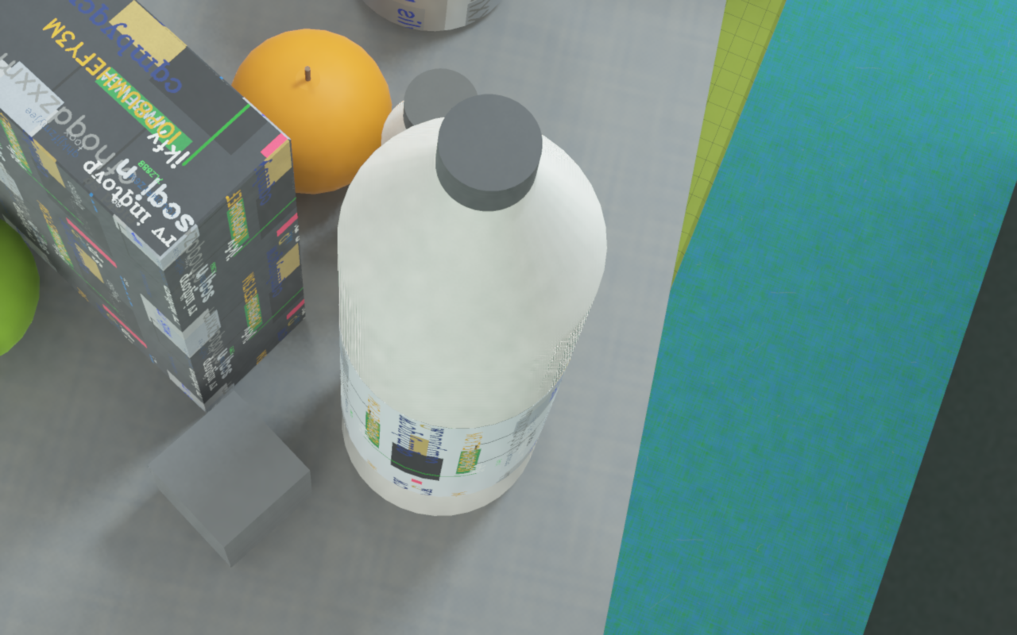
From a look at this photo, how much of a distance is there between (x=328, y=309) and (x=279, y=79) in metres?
0.108

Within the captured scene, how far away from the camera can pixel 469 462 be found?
696mm

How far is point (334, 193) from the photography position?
2.733 ft

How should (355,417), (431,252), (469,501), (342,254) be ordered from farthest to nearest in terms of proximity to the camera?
1. (469,501)
2. (355,417)
3. (342,254)
4. (431,252)

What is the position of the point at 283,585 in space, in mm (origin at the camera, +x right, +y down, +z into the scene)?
(-97, 116, 775)

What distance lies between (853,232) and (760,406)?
200 millimetres

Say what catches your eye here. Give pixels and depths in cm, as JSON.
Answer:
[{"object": "bottle", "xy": [461, 302], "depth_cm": 55.0}]

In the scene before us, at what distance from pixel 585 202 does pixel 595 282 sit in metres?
0.026

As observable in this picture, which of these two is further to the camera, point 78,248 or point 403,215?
point 78,248

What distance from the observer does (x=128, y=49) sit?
0.627m

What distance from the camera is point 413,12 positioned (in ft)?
2.755

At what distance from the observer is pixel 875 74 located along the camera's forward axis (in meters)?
1.765

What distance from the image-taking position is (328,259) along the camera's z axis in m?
0.823

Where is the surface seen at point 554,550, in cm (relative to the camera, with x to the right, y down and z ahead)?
(2.0, 10.3, 79.0)

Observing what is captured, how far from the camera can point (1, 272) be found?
0.749 metres

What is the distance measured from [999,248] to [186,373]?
1120 mm

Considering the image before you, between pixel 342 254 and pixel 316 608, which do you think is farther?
pixel 316 608

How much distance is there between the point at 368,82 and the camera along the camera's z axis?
787 mm
